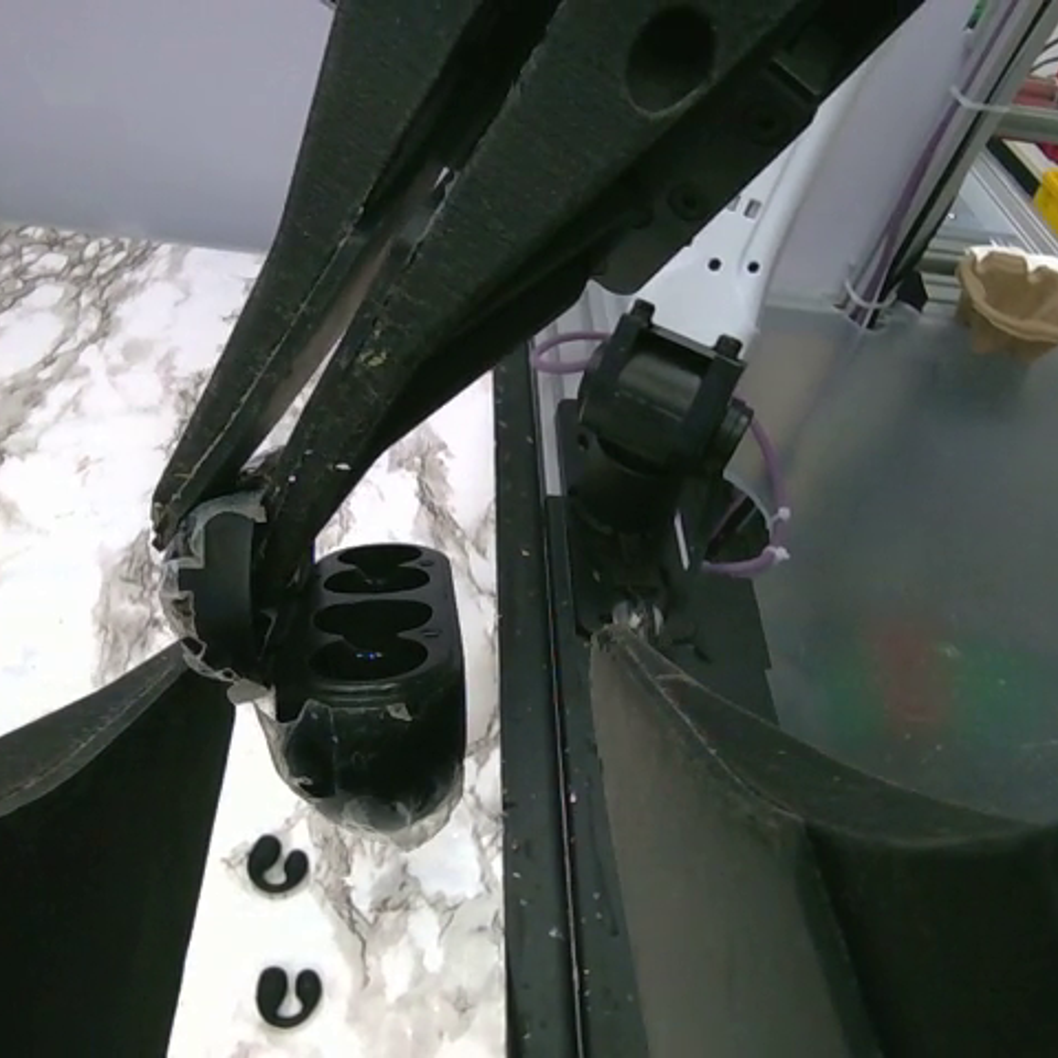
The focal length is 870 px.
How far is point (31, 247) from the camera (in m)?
0.663
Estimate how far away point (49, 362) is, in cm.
58.3
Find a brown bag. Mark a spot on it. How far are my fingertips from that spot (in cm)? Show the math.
Where the fingertips would meet: pixel (412, 648), depth ≈ 14.9 cm
Brown bag: pixel (1023, 309), depth ≈ 74.0 cm
Forward = object depth - fingertip depth = 74.0 - 14.9 = 59.1 cm
Right of the fingertips ≈ 50.5 cm
Down from the fingertips ≈ -21.8 cm
Distance = √(forward² + right² + down²) = √(59.1² + 50.5² + (-21.8)²) = 80.7 cm
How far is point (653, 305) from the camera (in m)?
0.433
